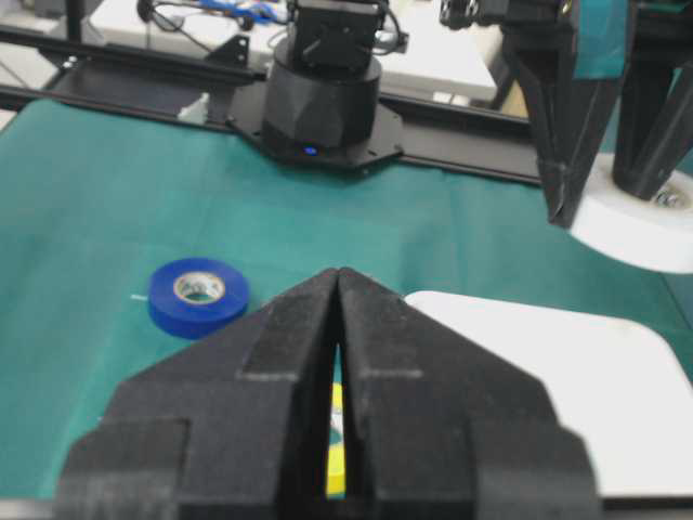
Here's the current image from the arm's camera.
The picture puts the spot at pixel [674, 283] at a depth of 67.5cm.
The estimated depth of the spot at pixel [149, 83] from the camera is 87.0cm.
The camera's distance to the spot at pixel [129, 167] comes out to 69.1cm.
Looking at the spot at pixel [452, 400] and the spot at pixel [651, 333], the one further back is the spot at pixel [651, 333].
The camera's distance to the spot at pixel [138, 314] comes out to 52.6cm.
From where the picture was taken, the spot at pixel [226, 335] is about 11.6cm away.
